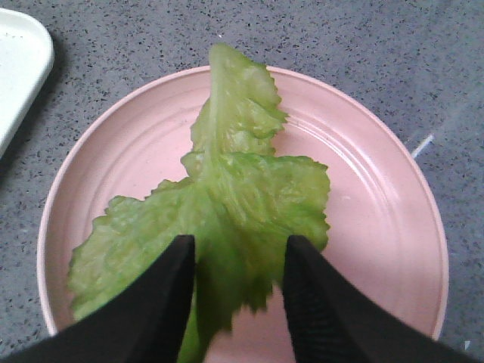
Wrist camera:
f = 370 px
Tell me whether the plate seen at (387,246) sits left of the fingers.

no

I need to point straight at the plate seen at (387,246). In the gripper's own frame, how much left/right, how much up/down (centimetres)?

The gripper should go 8.1 centimetres to the right and 4.2 centimetres down.

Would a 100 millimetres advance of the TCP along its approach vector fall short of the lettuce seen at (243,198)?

no

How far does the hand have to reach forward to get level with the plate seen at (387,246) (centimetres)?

Roughly 7.6 centimetres ahead of the tips.

